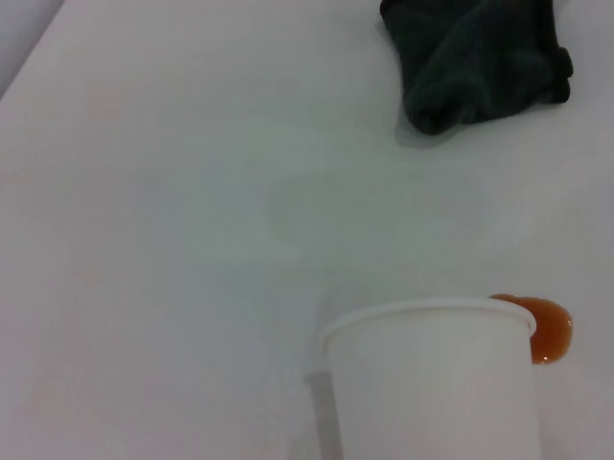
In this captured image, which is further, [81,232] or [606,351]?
[81,232]

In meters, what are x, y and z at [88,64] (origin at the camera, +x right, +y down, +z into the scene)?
(-0.142, -0.113, 0.395)

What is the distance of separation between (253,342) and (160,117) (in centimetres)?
16.4

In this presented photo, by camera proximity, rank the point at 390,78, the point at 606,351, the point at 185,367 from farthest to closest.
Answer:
the point at 390,78 > the point at 185,367 > the point at 606,351

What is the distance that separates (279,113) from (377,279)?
0.125 meters

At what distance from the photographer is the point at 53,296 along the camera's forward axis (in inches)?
11.42

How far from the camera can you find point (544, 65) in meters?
0.297

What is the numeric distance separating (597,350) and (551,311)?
2.2cm

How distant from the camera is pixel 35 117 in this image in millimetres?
372

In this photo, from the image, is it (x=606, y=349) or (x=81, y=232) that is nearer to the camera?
(x=606, y=349)

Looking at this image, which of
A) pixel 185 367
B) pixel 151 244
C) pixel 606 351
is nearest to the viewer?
pixel 606 351

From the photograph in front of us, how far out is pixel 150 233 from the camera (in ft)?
0.993

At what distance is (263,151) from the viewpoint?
1.057 feet

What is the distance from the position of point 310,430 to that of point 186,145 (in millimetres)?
179

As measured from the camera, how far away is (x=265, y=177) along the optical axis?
0.311m

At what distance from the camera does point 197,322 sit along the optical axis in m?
0.268

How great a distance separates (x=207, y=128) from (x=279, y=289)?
12.0 centimetres

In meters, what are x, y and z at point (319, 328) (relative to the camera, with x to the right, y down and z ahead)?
(0.008, 0.042, 0.256)

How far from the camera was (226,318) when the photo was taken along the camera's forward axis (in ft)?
0.874

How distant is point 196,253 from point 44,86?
0.186 metres

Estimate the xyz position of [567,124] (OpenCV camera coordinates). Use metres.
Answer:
(0.134, -0.055, 0.297)

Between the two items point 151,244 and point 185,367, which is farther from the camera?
point 151,244

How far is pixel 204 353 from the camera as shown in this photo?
259 millimetres
